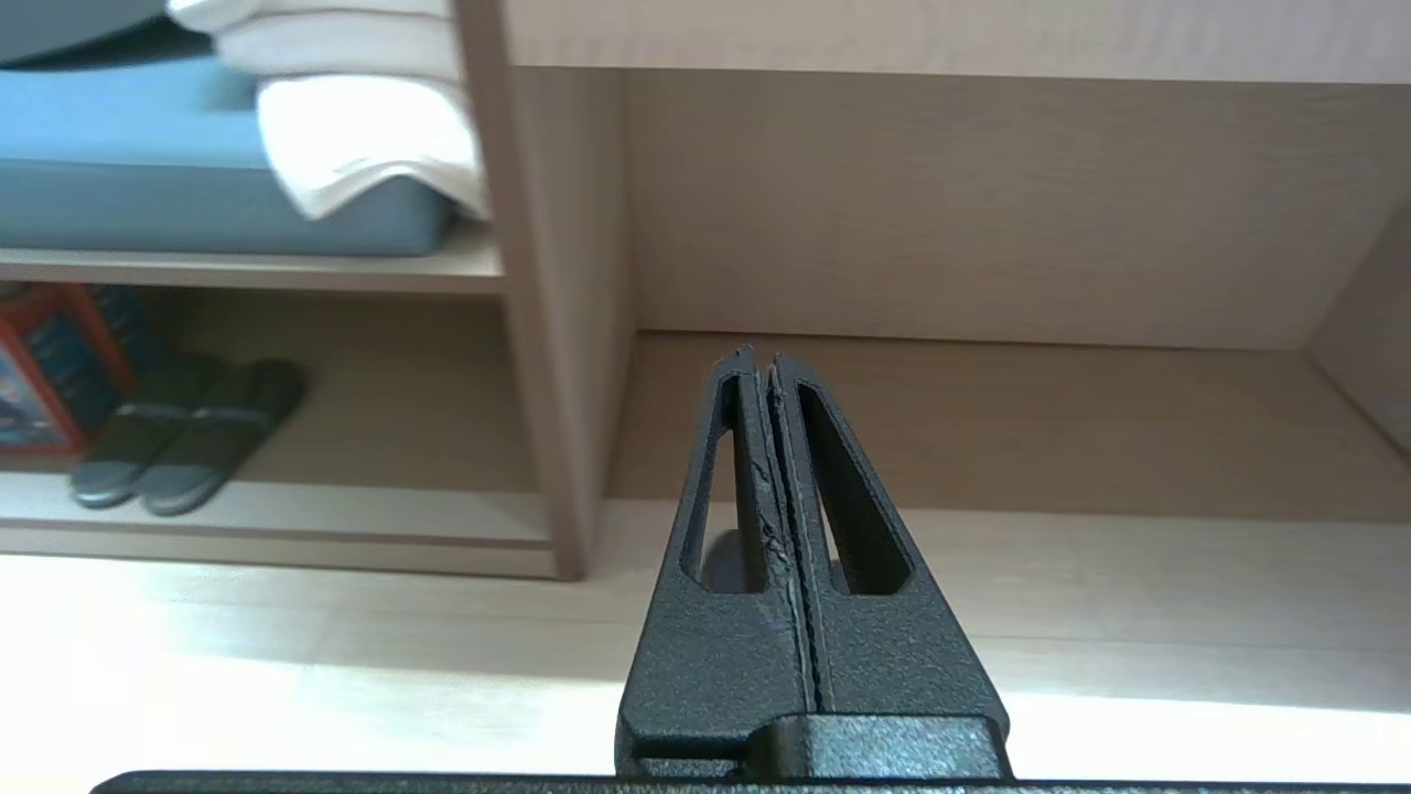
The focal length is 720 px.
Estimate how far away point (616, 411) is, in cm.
103.5
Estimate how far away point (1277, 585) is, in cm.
87.0
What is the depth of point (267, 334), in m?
1.11
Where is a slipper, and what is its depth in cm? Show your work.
Pixel: (251, 400)
Endpoints: (148, 509), (286, 362)
Span in the image = √((286 - 148)² + (509 - 362)²) = 202 px
True span ≈ 26.1 cm
Distance from the camera = focal length · true span / span in the image = 720 · 26.1 / 202 = 93.0 cm
